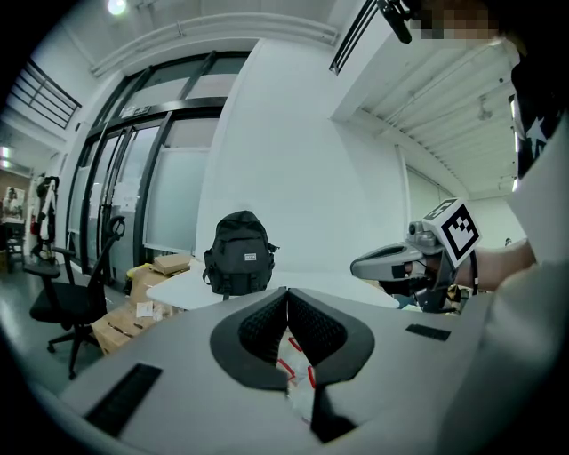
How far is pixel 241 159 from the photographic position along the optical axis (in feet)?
3.57

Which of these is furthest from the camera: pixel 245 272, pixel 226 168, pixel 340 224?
pixel 340 224

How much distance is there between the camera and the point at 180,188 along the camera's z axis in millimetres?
1288

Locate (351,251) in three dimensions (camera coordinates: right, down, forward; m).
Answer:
(0.658, 0.257, 1.248)

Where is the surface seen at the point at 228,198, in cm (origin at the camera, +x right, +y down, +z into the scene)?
(-48.4, -23.2, 106.0)

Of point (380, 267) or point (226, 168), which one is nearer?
point (380, 267)

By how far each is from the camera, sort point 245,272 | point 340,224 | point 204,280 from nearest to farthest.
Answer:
point 245,272 → point 204,280 → point 340,224

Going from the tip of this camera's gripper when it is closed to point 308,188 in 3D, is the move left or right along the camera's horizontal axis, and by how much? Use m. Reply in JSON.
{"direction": "right", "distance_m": 0.204}

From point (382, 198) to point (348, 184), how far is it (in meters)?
0.52

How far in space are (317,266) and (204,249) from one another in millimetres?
995

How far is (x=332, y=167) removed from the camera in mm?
1240

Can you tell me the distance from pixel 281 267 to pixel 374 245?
3.436ft

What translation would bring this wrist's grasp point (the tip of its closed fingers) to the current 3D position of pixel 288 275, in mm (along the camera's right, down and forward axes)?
(13, 320, 877)

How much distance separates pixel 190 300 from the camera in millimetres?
443

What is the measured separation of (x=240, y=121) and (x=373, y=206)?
1.67 m

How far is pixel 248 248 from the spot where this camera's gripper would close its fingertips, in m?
0.53

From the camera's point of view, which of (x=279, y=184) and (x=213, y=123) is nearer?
(x=279, y=184)

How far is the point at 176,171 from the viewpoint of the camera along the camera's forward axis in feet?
4.19

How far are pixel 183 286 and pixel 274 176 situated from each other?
3.404ft

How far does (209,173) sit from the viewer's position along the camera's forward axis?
101.3cm

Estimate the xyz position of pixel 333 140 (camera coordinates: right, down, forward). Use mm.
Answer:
(517, -922, 1255)

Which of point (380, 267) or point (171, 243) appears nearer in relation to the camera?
point (380, 267)

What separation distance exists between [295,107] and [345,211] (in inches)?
49.69

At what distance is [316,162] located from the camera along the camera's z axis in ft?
3.97

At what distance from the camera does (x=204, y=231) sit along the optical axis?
998 millimetres

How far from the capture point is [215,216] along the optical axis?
1033 mm

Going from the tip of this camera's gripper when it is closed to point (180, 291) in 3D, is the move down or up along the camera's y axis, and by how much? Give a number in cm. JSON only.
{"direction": "down", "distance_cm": 25.2}
